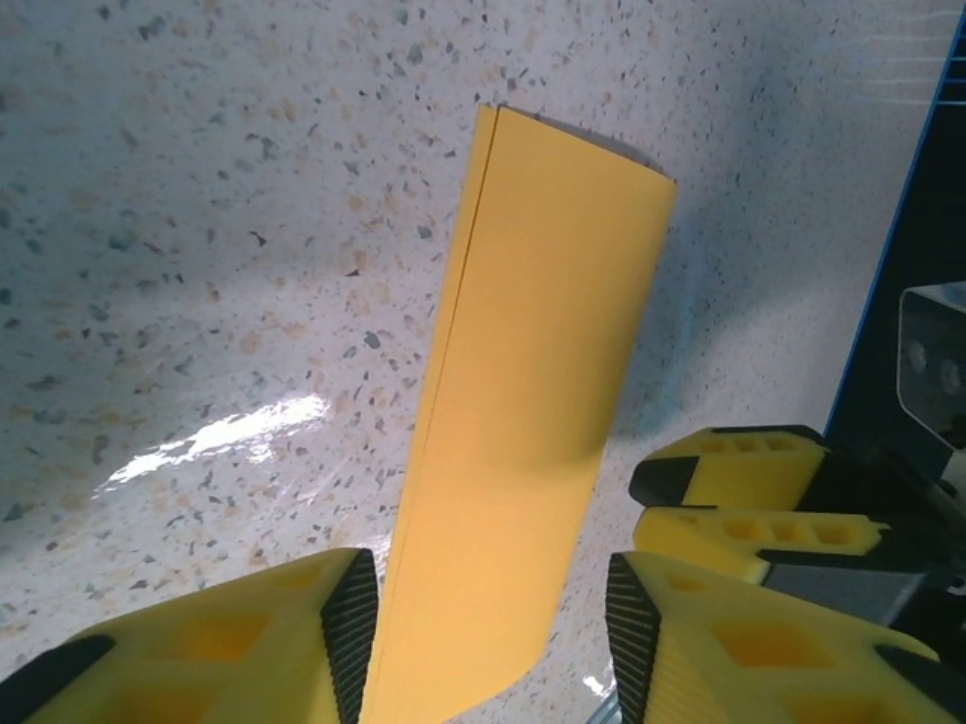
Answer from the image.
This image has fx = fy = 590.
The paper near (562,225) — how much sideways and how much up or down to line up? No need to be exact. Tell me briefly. About 2 cm right and 3 cm up.
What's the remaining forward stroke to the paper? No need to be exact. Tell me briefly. 10 cm or so.
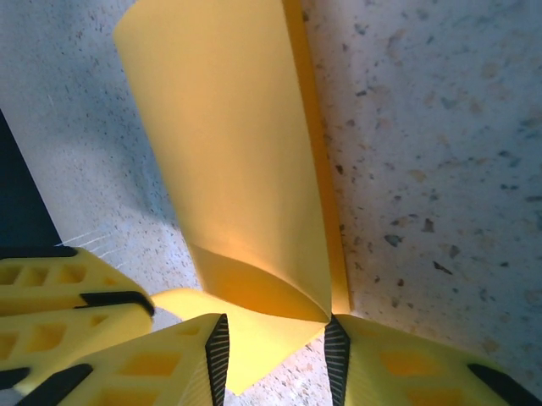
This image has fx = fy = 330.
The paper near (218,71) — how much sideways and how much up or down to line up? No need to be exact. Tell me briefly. About 2 cm left and 7 cm up.
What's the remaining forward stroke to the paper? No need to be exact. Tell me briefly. 3 cm or so.
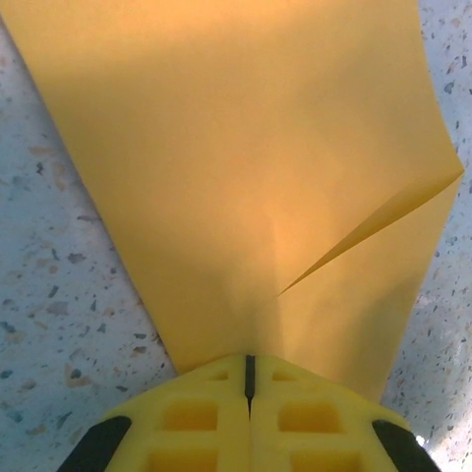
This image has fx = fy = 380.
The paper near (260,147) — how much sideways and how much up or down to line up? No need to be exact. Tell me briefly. About 0 cm right and 5 cm up.
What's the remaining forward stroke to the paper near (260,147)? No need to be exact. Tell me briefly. 2 cm or so.
